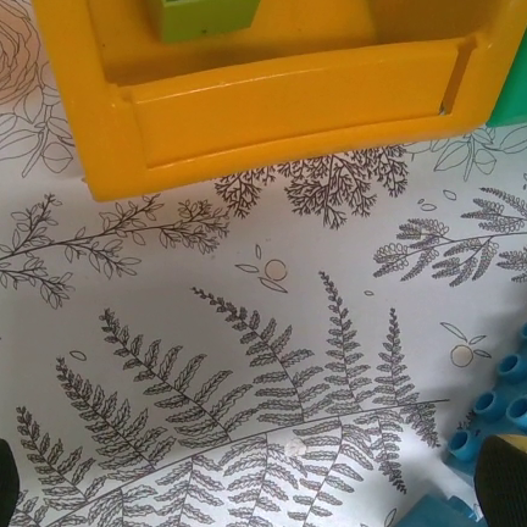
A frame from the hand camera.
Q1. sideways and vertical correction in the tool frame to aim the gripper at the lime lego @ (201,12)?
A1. 1.2 centimetres left, 8.4 centimetres up.

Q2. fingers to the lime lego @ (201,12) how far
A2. 12.5 centimetres.

